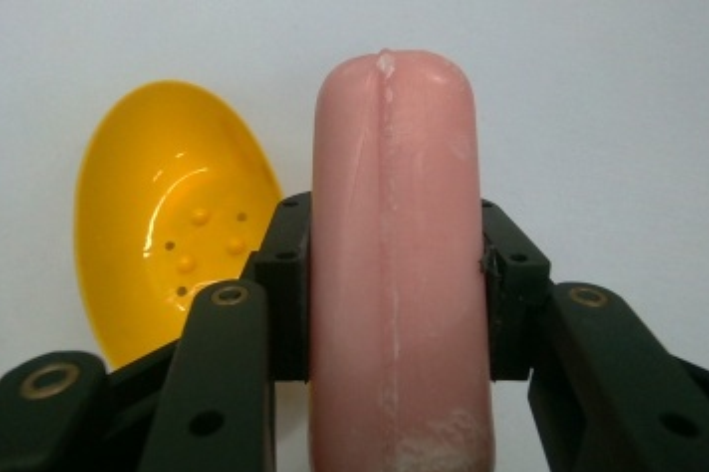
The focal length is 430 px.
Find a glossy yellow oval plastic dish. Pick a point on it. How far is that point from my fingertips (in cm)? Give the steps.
Where the fingertips would meet: pixel (375, 220), depth: about 10.8 cm
Glossy yellow oval plastic dish: pixel (178, 192), depth: about 18.4 cm
Forward = object depth - fingertip depth = 18.4 - 10.8 = 7.6 cm
Right of the fingertips: about -8.1 cm
Down from the fingertips: about -1.5 cm
Straight-line distance = sqrt(forward^2 + right^2 + down^2) = sqrt(7.6^2 + (-8.1)^2 + (-1.5)^2) = 11.2 cm
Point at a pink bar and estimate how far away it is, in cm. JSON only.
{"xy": [399, 359], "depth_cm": 6.6}
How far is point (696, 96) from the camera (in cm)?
23.7
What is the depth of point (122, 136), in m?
0.169
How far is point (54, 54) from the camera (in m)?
0.237
